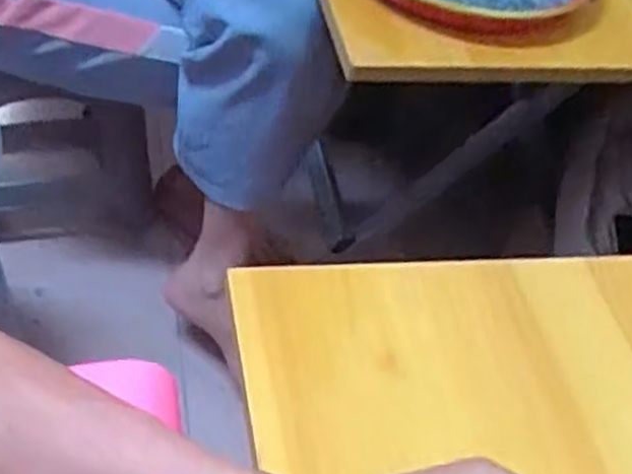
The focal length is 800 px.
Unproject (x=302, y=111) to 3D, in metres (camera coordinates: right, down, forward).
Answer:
(-0.015, -0.122, 0.785)

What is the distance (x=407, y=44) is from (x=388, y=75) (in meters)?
0.066

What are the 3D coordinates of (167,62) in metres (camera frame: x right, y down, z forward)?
(-0.144, -0.170, 0.767)

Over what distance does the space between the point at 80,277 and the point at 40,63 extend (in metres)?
0.304

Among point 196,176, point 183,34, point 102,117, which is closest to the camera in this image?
point 183,34

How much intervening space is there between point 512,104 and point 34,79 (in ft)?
1.745

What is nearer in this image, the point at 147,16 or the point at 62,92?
the point at 147,16

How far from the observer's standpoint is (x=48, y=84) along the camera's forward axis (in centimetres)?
84.7

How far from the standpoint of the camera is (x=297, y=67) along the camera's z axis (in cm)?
69.3

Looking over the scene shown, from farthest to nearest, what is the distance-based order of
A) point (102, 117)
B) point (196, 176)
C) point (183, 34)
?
1. point (102, 117)
2. point (196, 176)
3. point (183, 34)

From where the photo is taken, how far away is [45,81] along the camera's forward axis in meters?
0.844

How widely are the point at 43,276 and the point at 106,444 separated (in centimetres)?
71.9

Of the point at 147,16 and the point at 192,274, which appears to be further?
the point at 192,274

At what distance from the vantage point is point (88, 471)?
12.23 inches

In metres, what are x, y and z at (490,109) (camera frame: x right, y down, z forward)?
(0.193, -0.145, 0.952)

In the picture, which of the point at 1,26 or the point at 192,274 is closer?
the point at 1,26

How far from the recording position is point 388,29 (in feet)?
2.205

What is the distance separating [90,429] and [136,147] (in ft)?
2.695

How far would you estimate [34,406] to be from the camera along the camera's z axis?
32.1cm

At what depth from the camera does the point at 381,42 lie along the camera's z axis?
677 millimetres

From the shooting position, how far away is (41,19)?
749 millimetres

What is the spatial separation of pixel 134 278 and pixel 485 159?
0.454 meters

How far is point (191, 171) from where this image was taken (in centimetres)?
85.7
